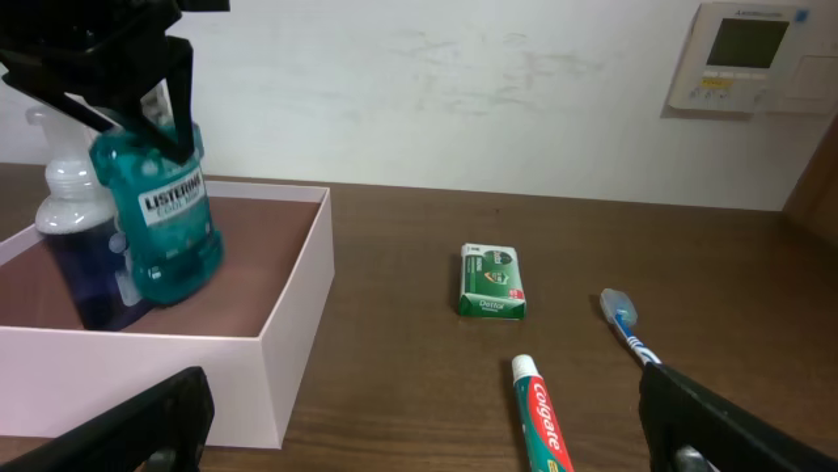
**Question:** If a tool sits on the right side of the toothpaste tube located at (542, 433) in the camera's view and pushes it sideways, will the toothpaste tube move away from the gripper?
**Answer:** No

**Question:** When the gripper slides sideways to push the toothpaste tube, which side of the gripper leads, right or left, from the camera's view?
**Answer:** Right

